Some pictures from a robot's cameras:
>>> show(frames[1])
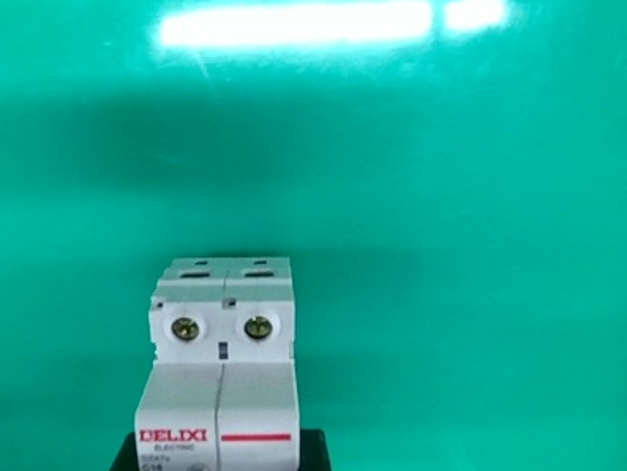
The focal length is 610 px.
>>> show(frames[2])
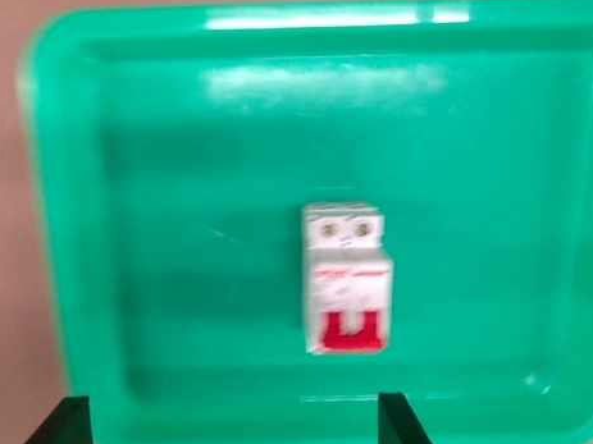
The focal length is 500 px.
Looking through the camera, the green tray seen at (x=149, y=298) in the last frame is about 305 millimetres away.
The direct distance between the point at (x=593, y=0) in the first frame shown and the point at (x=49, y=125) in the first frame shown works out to 167 millimetres.
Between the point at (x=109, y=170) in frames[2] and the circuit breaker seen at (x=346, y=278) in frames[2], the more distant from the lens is the point at (x=109, y=170) in frames[2].
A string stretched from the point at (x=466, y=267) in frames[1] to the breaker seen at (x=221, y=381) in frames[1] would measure 98 millimetres.
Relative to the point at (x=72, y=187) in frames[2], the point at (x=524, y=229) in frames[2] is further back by 44 millimetres.
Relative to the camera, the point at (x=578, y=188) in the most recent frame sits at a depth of 300 millimetres.
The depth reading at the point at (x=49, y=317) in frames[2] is 305 millimetres.
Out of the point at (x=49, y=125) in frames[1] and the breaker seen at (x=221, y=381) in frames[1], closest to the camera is the breaker seen at (x=221, y=381) in frames[1].
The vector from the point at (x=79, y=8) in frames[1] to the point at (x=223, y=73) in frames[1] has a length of 46 millimetres.
